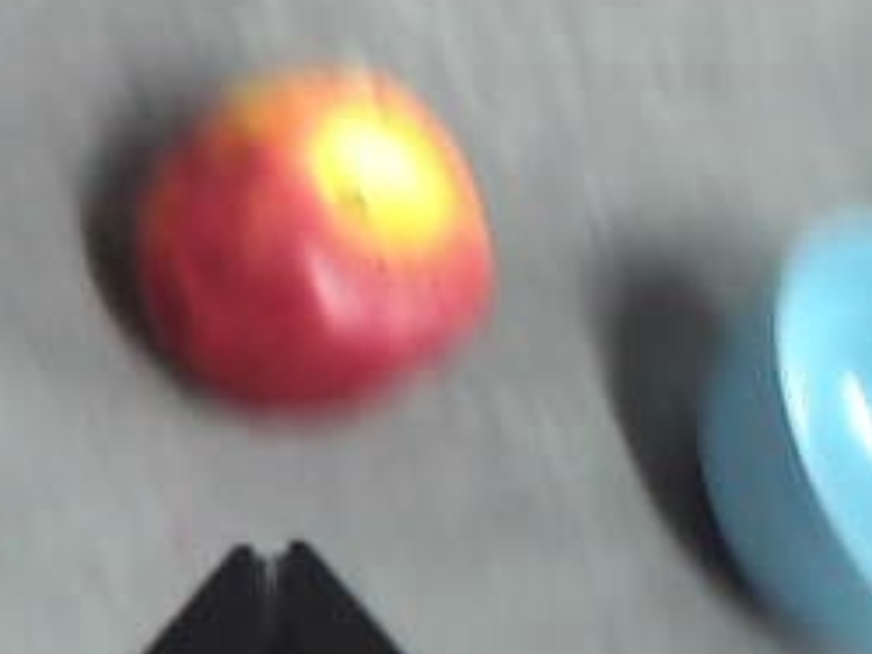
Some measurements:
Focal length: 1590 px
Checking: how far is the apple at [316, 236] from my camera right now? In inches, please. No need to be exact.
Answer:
13 inches.
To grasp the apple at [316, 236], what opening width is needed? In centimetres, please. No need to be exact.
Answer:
About 8 centimetres, judging by the image.
